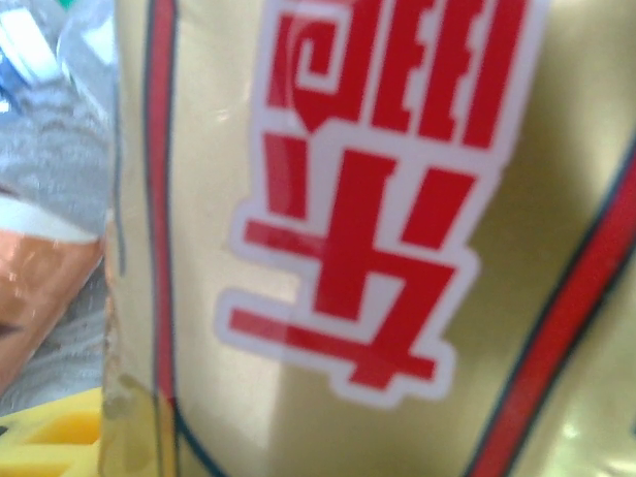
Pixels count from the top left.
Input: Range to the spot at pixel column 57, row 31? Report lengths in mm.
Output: Roughly 196 mm
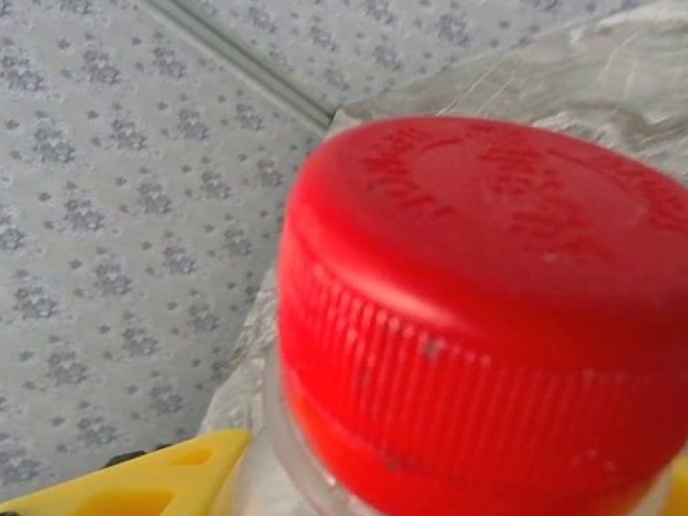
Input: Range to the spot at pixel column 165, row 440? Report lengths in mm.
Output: Roughly 752 mm
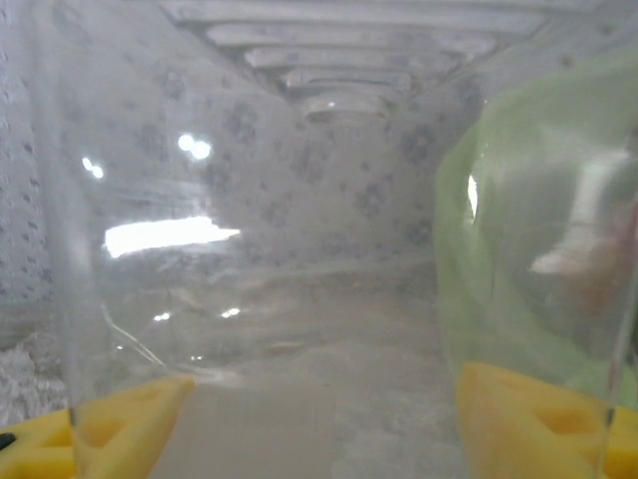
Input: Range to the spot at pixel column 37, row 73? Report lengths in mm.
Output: Roughly 384 mm
